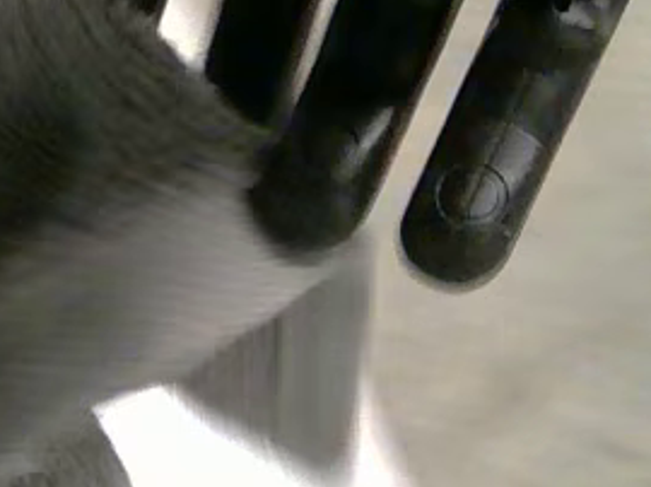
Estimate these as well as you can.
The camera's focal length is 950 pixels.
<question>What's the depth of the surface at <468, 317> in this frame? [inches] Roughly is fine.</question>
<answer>Estimated at 29 in.</answer>
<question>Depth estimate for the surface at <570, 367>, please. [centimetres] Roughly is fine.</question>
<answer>Maybe 70 cm.</answer>
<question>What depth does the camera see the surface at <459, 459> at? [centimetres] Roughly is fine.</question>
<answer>About 71 cm from the camera.</answer>
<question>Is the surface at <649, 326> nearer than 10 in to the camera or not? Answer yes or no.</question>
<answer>no</answer>
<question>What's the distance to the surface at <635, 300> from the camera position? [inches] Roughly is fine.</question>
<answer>Approximately 27 in.</answer>
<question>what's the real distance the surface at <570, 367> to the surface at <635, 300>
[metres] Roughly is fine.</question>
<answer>About 0.06 m, straight-line.</answer>
